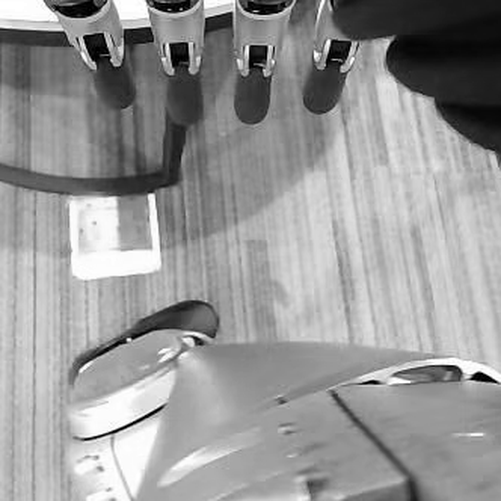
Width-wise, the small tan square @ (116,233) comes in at one hundred eleven millimetres.
